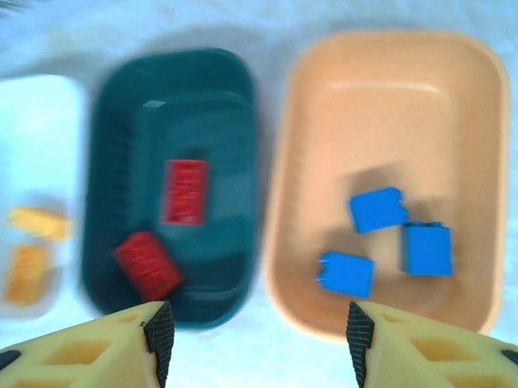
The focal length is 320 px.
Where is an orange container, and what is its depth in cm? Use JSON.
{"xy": [388, 104], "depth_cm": 30.6}
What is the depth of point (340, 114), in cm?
31.4
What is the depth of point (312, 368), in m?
0.29
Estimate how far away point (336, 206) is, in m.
0.30
